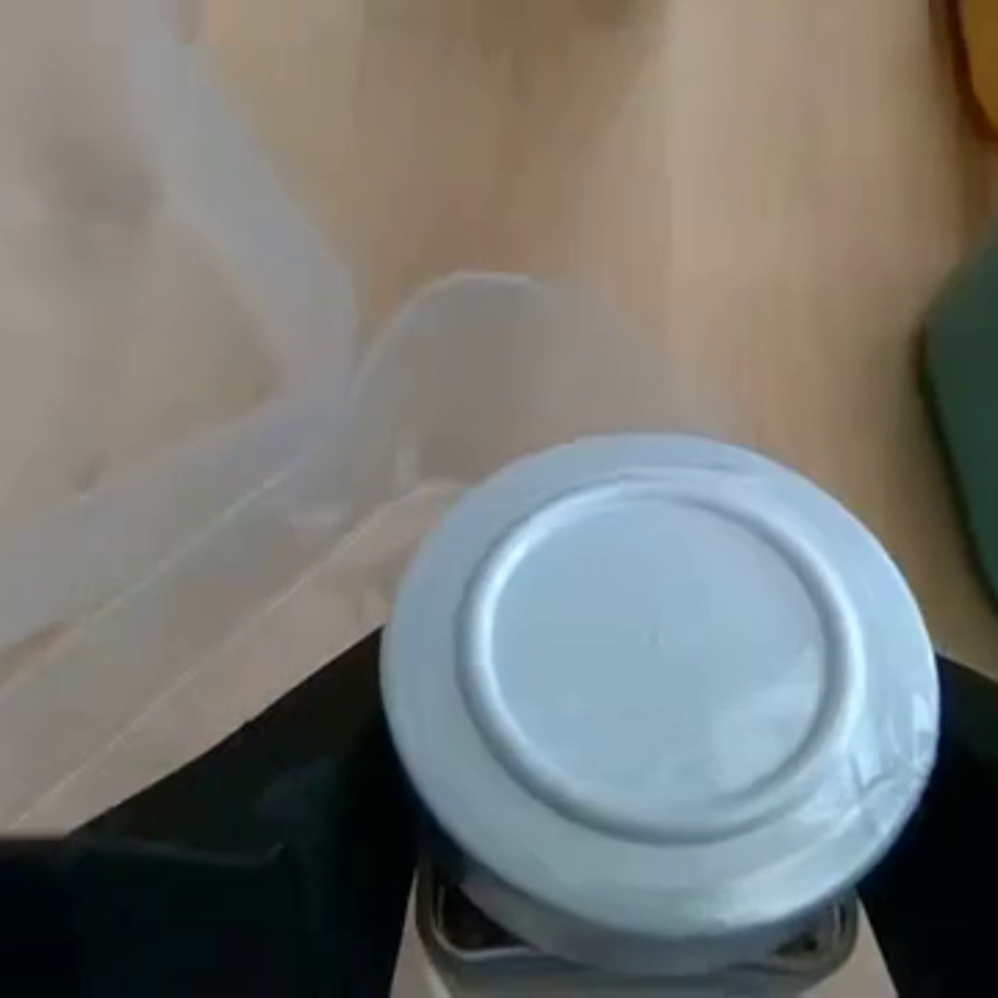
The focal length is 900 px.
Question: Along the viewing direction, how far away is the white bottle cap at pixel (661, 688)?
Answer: That's 0.070 m.

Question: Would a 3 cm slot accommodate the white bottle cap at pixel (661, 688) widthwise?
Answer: no

